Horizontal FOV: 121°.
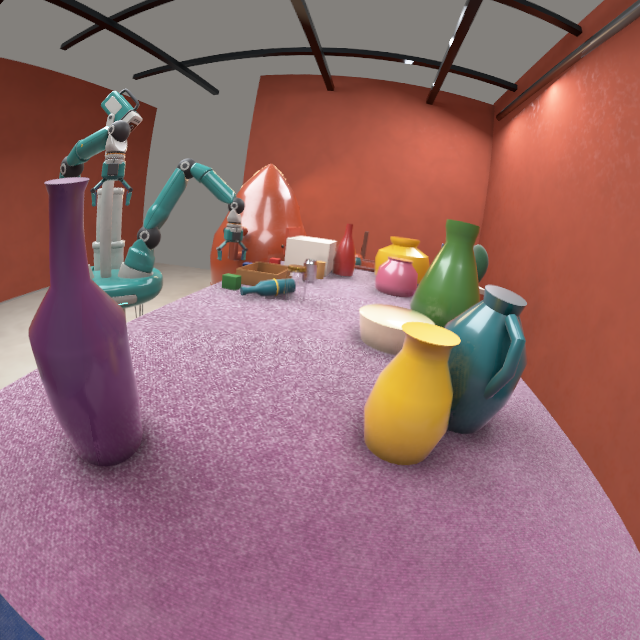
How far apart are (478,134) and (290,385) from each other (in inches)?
190.47

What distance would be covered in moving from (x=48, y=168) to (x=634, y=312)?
6196 mm

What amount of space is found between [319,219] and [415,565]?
4.498 m

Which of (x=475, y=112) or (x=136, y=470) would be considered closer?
(x=136, y=470)

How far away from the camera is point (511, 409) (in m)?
0.503

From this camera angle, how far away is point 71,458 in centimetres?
25.3

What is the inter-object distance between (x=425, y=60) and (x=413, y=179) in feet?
5.805

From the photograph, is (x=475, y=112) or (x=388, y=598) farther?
(x=475, y=112)

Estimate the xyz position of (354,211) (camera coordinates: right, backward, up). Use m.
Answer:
(0.507, -4.241, 1.594)

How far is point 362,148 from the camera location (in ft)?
12.886

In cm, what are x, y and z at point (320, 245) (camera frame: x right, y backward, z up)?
(0.2, -145.4, 36.5)

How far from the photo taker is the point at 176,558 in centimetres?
19.1

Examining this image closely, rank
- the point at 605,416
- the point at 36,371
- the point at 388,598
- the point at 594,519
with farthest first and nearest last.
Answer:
the point at 605,416 → the point at 36,371 → the point at 594,519 → the point at 388,598

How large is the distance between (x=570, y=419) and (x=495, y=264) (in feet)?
7.722

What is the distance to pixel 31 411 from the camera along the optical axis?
0.956ft

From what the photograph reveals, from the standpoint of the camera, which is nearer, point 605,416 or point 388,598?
point 388,598

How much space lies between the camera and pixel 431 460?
367 millimetres

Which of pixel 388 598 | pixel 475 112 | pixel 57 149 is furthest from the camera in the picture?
pixel 475 112

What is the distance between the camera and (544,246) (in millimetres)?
2219

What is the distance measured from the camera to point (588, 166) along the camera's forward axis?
147.5cm

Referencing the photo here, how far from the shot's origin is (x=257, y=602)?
169mm

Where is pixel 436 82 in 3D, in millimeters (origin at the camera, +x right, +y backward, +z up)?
(1469, -2798, 2995)

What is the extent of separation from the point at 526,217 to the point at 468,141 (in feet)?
6.121
